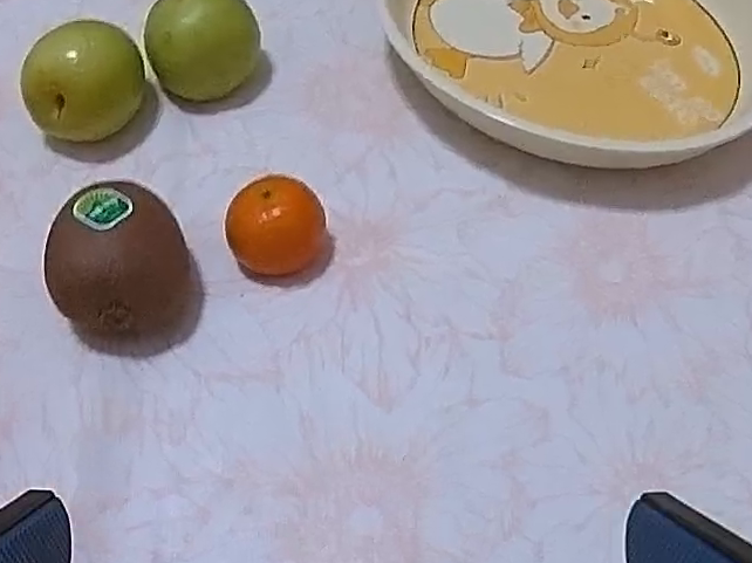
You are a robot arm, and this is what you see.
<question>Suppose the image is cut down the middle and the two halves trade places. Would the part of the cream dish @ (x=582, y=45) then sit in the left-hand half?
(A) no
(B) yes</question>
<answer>B</answer>
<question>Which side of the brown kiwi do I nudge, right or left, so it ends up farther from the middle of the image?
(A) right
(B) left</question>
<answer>A</answer>
